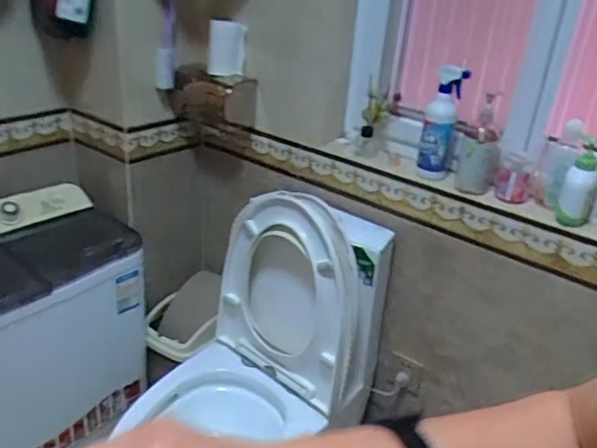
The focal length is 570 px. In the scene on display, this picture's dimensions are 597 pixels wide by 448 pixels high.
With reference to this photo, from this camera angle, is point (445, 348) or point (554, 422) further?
point (445, 348)

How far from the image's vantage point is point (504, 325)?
45.73 inches

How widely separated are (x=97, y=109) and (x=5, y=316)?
608 mm

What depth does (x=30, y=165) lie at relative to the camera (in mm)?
1438

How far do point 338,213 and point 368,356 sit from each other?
0.367m

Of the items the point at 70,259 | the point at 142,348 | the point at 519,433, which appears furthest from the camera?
the point at 142,348

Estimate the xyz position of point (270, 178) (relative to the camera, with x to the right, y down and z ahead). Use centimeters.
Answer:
(-7.1, -11.6, 145.0)

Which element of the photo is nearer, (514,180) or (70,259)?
(514,180)

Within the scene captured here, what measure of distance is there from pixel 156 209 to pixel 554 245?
92.8 cm

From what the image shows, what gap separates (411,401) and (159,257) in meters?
0.761

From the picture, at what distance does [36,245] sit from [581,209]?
1.143m

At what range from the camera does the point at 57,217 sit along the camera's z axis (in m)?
1.410

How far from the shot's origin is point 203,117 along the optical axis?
1386 millimetres

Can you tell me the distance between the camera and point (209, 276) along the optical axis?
1.692 meters

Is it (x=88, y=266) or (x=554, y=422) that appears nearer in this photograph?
(x=554, y=422)

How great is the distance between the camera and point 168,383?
134.7 cm

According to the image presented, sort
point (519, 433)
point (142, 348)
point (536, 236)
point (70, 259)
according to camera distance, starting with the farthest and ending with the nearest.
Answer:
point (142, 348) > point (70, 259) > point (536, 236) > point (519, 433)

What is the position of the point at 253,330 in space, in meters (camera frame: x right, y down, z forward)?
(-0.108, 0.254, 1.354)

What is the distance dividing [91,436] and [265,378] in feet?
1.529

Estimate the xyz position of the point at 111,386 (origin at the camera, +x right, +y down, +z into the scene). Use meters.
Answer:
(-0.479, 0.416, 1.449)

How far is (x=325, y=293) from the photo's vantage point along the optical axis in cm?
115.8

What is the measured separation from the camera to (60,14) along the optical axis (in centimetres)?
123.2

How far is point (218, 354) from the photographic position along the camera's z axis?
141.7 centimetres
